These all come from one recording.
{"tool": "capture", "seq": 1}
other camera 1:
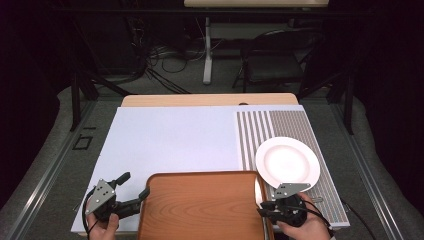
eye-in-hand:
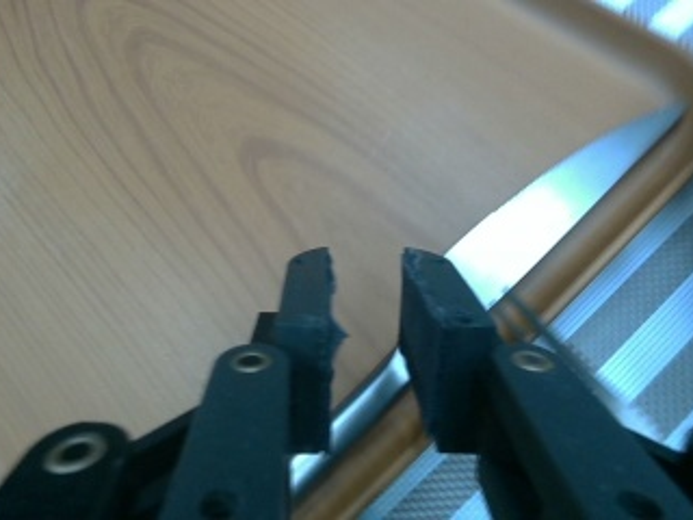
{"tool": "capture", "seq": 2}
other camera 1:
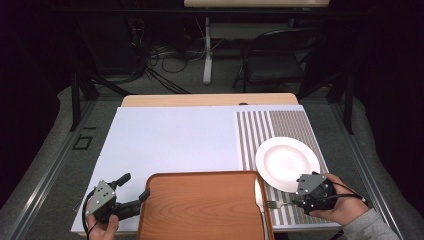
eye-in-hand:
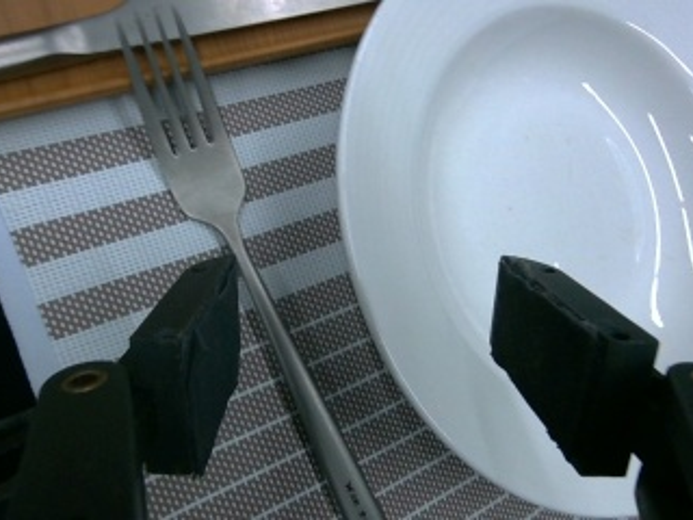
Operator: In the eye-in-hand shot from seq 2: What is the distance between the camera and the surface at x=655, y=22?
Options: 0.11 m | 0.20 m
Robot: 0.20 m
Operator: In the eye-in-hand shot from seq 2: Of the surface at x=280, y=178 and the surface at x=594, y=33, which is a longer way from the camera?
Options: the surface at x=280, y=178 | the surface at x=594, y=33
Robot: the surface at x=594, y=33
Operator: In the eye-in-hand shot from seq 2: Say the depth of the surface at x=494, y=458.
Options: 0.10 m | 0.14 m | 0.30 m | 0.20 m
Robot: 0.14 m
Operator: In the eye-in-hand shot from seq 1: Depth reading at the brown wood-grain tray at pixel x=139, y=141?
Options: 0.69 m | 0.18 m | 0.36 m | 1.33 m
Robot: 0.18 m
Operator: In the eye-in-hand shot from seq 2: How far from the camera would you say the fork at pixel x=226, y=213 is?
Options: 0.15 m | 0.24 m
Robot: 0.15 m
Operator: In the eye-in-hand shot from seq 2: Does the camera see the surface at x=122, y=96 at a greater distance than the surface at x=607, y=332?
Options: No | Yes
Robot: Yes
